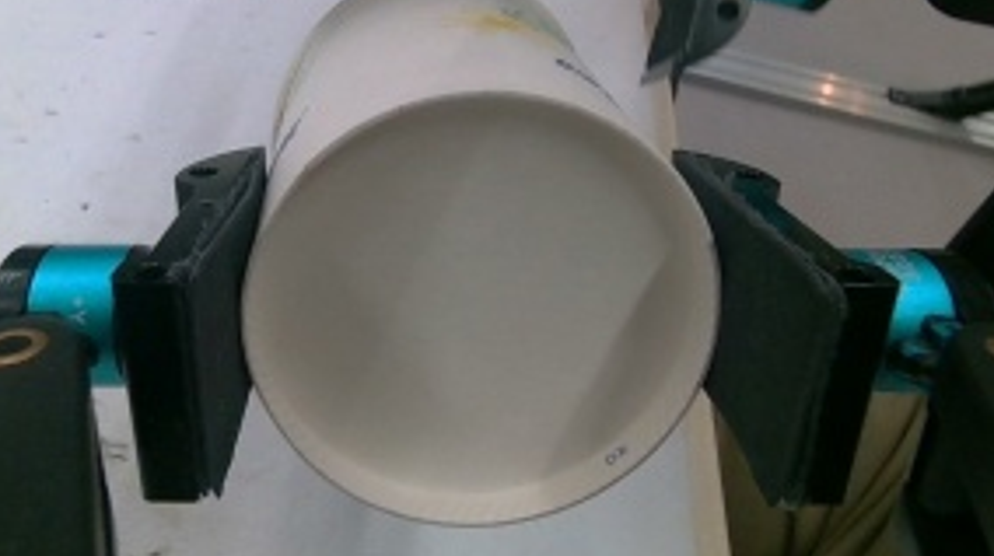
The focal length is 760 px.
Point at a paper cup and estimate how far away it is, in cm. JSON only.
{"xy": [484, 278], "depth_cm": 8.3}
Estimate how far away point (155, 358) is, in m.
0.075
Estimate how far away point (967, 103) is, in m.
1.116
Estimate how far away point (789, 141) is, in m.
1.093
